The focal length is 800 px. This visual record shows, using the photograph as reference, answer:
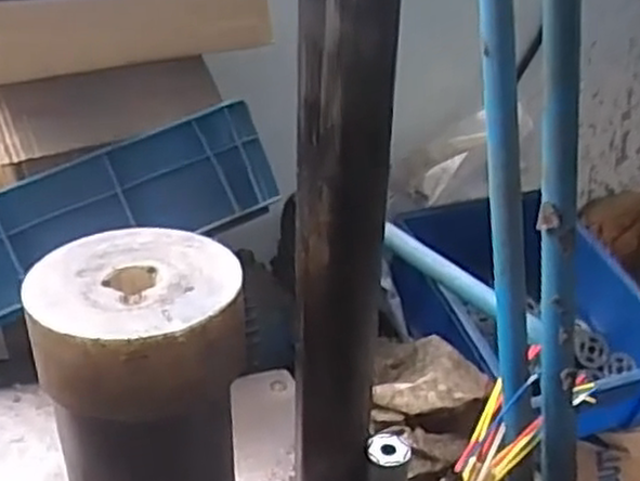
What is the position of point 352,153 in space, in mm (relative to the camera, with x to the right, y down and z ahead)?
(21, -57, 538)

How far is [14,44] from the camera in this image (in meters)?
0.79

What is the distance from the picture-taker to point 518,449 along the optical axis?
0.71 meters

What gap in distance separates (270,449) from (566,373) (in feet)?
0.96

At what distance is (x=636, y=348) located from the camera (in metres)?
1.22

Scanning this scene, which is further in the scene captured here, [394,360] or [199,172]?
[394,360]

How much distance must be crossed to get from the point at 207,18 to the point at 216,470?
479 mm

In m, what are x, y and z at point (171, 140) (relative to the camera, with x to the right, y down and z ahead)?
(-0.153, -0.102, 0.833)

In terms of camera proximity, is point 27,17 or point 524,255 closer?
point 524,255

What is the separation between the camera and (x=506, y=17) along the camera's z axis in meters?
0.63

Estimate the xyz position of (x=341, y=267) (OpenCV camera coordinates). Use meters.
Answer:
(0.015, 0.020, 0.573)

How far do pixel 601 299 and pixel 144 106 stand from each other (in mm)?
769

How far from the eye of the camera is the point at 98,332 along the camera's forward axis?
1.617 feet

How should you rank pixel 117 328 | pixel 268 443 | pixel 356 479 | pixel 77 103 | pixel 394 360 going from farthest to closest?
pixel 394 360 > pixel 77 103 > pixel 268 443 > pixel 356 479 > pixel 117 328

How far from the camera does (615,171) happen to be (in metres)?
1.55

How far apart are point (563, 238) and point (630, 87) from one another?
1.00 meters

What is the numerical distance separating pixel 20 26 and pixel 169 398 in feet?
1.50

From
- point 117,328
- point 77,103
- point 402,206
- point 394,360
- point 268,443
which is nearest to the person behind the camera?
point 117,328

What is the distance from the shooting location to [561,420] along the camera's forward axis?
0.66 meters

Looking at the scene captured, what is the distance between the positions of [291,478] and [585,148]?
1061mm

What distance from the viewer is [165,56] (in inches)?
34.09

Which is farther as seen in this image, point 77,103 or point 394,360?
point 394,360

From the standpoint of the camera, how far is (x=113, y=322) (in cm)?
50.1
